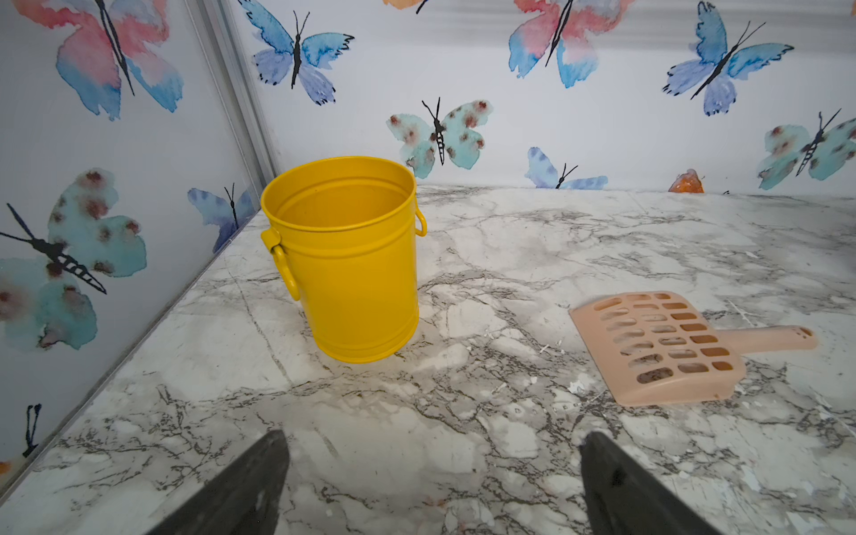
The lateral and vertical move bringing the gripper in line with the yellow bucket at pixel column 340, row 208 is 7.2 cm left and 2.3 cm up.
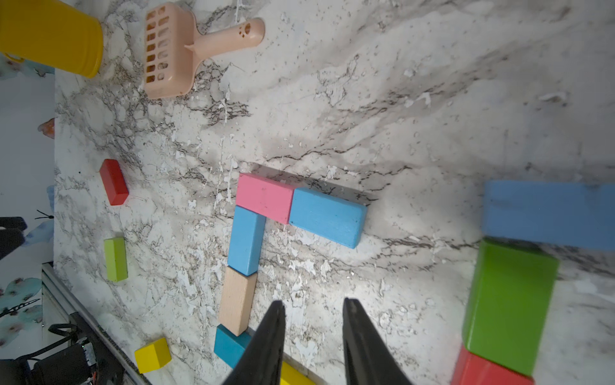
The lateral and vertical move bringing the gripper in line with the light blue block at pixel column 549, row 209 is 11.9 cm right and 3.3 cm up.
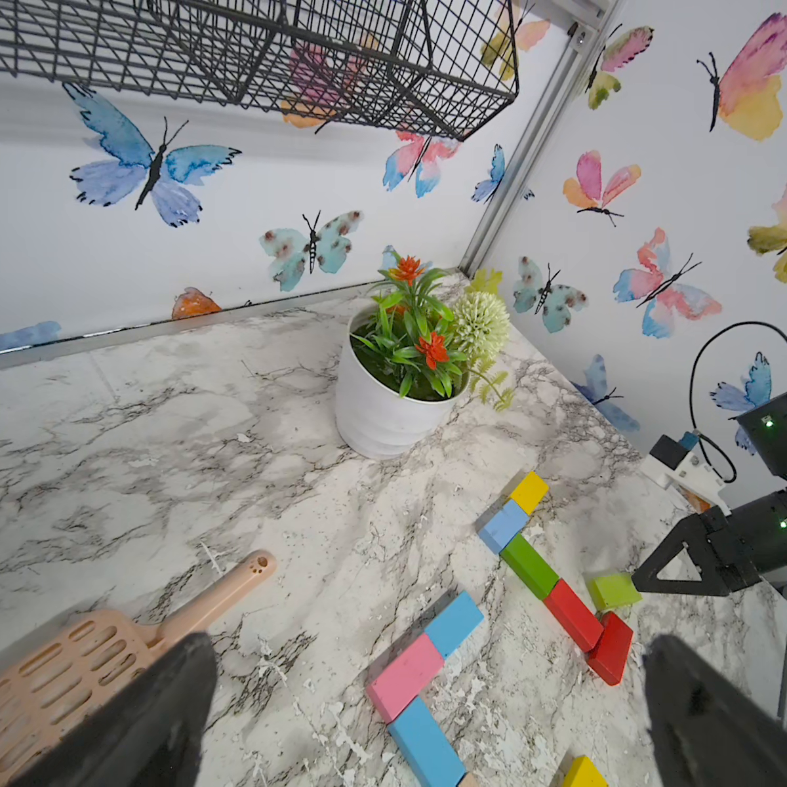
The lateral and vertical move bringing the gripper in line with the tan scoop is 23.1 cm left and 16.9 cm down.
